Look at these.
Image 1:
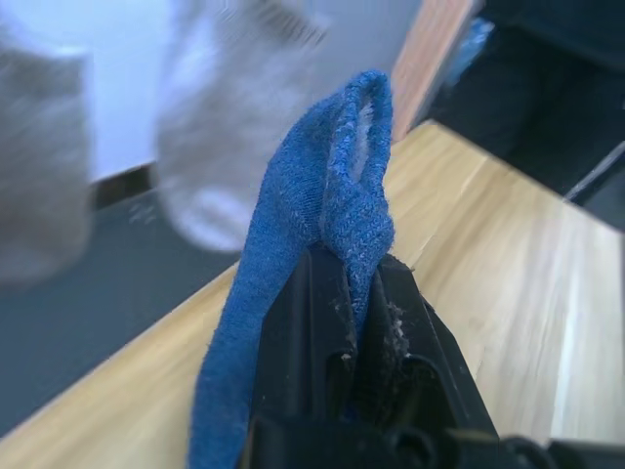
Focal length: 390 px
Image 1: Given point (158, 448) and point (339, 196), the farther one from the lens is point (158, 448).
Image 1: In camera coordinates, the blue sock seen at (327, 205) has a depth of 87 mm.
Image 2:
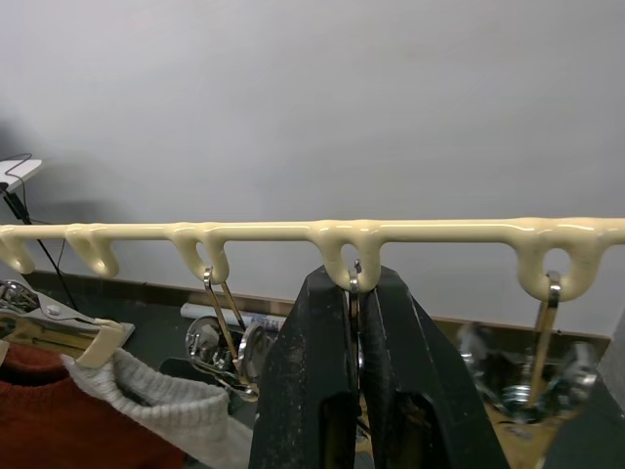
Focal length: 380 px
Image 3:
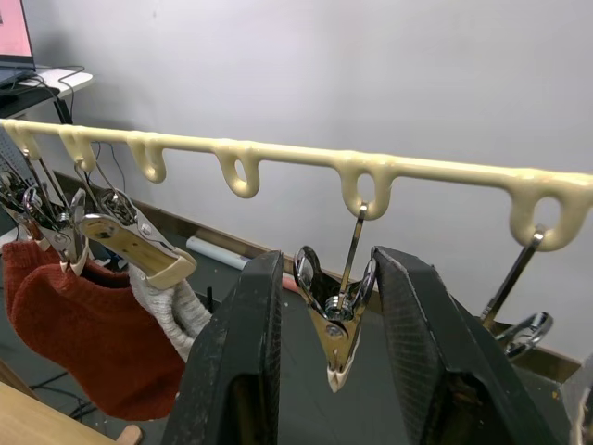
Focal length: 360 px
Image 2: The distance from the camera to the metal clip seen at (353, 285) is 85 mm.
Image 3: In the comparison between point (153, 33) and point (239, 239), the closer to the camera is point (153, 33).
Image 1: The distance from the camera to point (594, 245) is 336 mm.
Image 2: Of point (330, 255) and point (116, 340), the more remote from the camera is point (116, 340).
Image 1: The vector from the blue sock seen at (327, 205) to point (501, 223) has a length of 302 mm.
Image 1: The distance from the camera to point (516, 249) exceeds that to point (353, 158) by 224 mm.
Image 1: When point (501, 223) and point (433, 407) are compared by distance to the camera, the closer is point (433, 407).
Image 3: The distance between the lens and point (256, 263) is 88 mm.
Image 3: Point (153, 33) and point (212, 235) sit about 606 mm from each other.
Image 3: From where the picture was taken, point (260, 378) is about 61 mm away.
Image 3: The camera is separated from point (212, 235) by 1209 mm.
